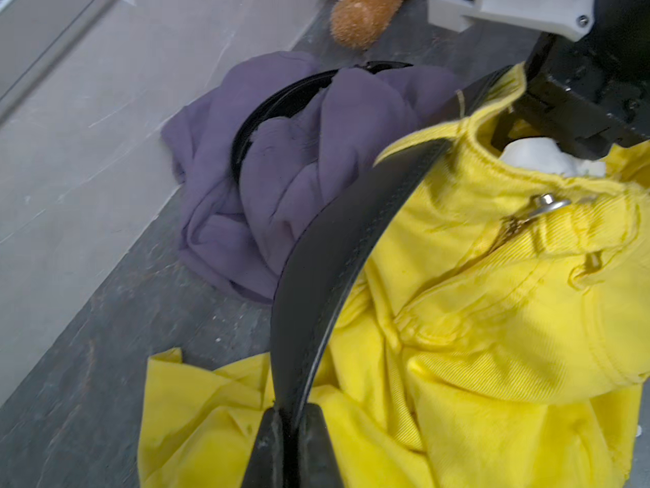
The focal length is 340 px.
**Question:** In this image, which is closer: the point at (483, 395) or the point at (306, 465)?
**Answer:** It's the point at (306, 465).

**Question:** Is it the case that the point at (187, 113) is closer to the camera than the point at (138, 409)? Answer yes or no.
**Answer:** No

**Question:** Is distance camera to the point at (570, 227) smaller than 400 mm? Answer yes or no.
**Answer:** Yes

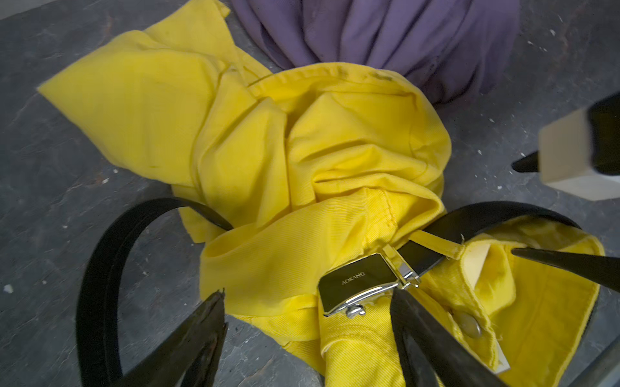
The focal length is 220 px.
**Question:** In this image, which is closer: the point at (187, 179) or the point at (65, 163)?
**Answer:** It's the point at (187, 179).

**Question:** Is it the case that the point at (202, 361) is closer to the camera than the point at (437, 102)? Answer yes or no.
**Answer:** Yes

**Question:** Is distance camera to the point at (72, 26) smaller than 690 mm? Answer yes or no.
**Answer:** Yes

